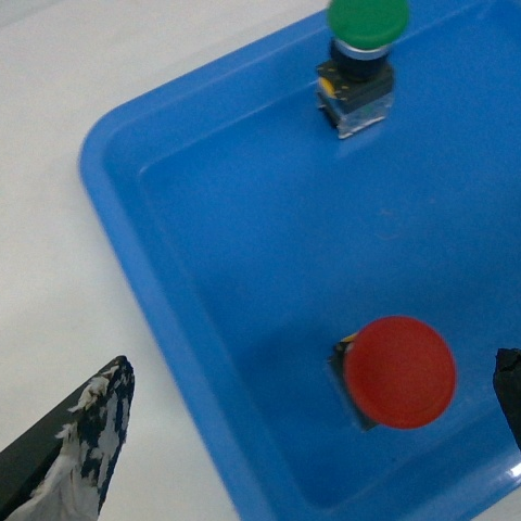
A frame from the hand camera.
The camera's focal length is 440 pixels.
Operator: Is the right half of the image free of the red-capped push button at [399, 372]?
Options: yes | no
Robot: no
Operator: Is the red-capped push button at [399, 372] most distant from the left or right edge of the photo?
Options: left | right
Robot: left
